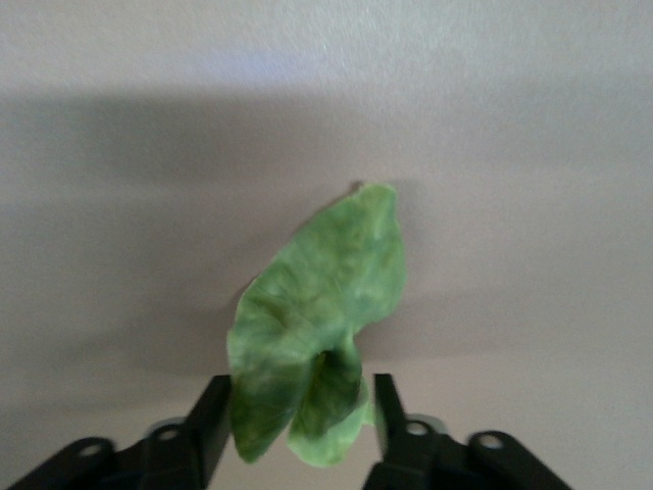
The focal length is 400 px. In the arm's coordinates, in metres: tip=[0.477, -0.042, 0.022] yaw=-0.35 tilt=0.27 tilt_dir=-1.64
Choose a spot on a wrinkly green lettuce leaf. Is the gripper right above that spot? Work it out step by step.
Wrinkly green lettuce leaf: pixel (334, 281)
Going straight down, the gripper lands at: (302, 390)
Offset right in the image ≈ 0.012 m
Offset up in the image ≈ 0.054 m
Image right, in the arm's axes = (cos(yaw), sin(yaw)) = (cos(-0.35), sin(-0.35)) = (0.939, -0.343)
Image up, in the arm's axes = (-sin(yaw), cos(yaw)) = (0.343, 0.939)
Move = offset right * image right + offset up * image up = 0.012 * (0.939, -0.343) + 0.054 * (0.343, 0.939) = (0.030, 0.047) m
New position = tip + move = (0.477, -0.042) + (0.030, 0.047) = (0.507, 0.005) m
Length of the move = sqrt(0.030^2 + 0.047^2) = 0.056 m
Lined up (within 0.02 m)? 0.056 >= 0.02, so no
